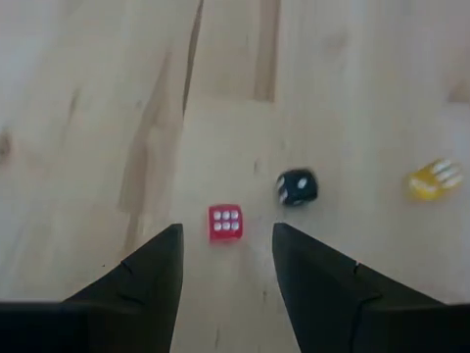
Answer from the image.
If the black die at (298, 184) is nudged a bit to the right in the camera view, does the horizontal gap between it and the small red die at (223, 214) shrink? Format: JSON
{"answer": "no"}

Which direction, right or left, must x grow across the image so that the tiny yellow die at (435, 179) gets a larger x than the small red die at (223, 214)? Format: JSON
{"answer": "right"}

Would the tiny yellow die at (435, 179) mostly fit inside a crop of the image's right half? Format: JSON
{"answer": "yes"}

